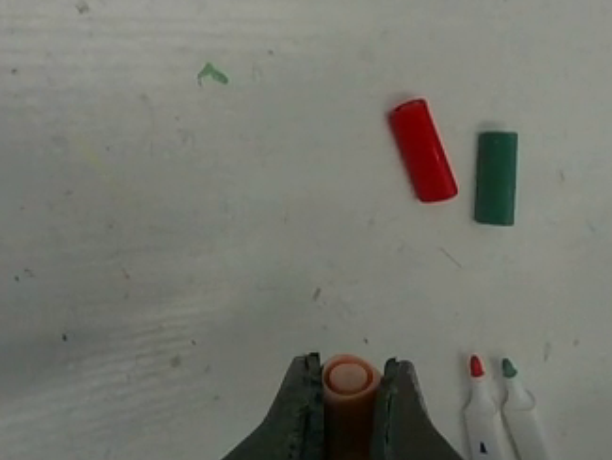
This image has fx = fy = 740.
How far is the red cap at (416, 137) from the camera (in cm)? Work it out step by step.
True span ~ 3.2 cm
Opposite edges: (403, 102), (440, 200)
Span in the image = sqrt((440 - 403)**2 + (200 - 102)**2) = 105 px
Distance = focal length * true span / span in the image = 740 * 3.2 / 105 = 22.6 cm
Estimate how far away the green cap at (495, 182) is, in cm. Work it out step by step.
True span ~ 3.1 cm
Opposite edges: (493, 225), (498, 131)
Span in the image = sqrt((498 - 493)**2 + (225 - 131)**2) = 94 px
Distance = focal length * true span / span in the image = 740 * 3.1 / 94 = 24.4 cm
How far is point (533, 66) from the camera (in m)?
0.249
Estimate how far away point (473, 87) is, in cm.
23.7
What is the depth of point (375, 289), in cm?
23.0
